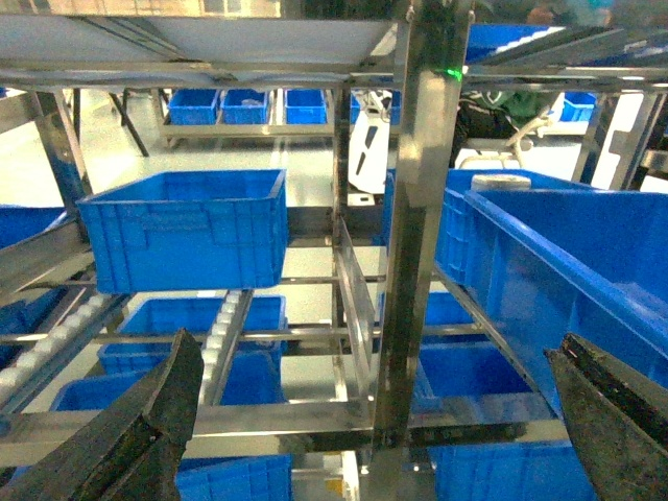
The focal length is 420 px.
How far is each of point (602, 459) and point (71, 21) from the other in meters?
0.364

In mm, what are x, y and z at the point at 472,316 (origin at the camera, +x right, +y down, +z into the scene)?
(205, 92, 687)

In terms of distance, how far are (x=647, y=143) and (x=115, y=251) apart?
46.76 inches

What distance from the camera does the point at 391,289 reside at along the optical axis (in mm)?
350

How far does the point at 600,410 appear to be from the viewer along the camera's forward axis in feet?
0.262

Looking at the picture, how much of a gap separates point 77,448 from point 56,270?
41.66 inches

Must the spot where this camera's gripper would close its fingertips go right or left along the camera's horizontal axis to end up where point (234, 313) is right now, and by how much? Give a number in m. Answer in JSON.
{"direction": "left", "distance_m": 0.193}

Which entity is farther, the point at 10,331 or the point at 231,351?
the point at 10,331

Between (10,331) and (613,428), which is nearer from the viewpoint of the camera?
(613,428)

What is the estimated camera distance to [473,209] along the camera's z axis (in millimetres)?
681

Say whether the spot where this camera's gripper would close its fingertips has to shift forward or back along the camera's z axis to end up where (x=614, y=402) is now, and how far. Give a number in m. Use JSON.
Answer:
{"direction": "back", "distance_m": 0.022}

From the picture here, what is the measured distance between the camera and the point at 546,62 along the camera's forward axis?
19.87 inches

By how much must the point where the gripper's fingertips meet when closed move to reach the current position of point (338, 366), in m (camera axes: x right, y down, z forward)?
(-0.031, 0.294, 1.153)

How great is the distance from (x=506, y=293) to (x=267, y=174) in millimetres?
704

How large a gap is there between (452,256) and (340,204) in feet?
1.350

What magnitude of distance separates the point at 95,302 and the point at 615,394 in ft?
2.585

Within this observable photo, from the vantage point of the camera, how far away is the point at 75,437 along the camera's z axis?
72 mm

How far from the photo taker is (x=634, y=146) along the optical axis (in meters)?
1.033

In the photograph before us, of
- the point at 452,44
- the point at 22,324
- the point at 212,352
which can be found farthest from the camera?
the point at 22,324

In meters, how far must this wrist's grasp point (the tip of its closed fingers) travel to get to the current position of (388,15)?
0.223

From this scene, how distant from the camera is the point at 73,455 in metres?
0.068

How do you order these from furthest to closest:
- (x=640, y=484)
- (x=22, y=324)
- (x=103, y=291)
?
1. (x=22, y=324)
2. (x=103, y=291)
3. (x=640, y=484)

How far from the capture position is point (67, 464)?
2.63 inches

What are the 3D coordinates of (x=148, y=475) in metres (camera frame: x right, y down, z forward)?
(-0.037, 0.041, 0.079)

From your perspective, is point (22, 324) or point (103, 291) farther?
point (22, 324)

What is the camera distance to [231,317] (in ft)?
2.204

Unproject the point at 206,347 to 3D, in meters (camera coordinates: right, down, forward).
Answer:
(-0.198, 0.123, 0.594)
